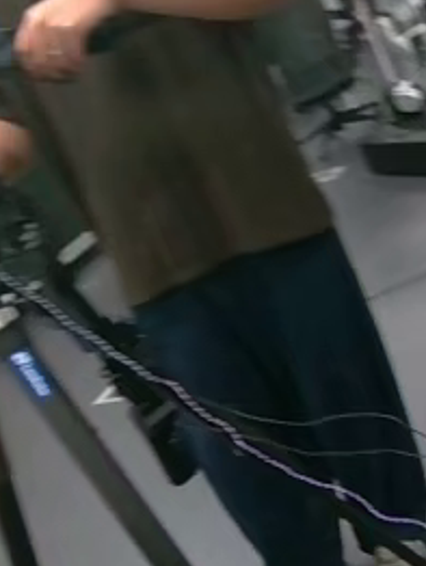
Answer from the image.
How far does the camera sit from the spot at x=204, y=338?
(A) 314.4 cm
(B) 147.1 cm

(B) 147.1 cm

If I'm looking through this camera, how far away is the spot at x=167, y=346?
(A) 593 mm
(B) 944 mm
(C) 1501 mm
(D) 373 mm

(C) 1501 mm

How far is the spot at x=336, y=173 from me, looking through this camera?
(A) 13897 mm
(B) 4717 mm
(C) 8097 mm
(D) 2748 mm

(B) 4717 mm

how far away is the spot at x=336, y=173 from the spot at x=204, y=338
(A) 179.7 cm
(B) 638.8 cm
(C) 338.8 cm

(C) 338.8 cm

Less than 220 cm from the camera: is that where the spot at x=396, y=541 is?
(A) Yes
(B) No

(A) Yes

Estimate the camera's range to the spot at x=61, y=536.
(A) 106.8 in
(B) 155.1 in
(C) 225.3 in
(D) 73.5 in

(A) 106.8 in

